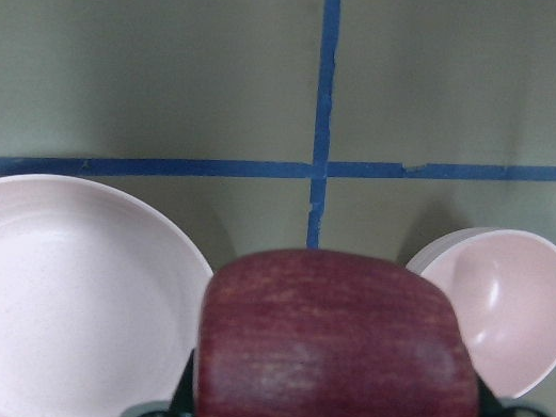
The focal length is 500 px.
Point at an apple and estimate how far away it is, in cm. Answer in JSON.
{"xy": [337, 391], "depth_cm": 11.1}
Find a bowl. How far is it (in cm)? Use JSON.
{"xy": [508, 282], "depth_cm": 35.2}
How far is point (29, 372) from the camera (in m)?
0.320
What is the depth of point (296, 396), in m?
0.111
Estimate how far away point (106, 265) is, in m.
0.306
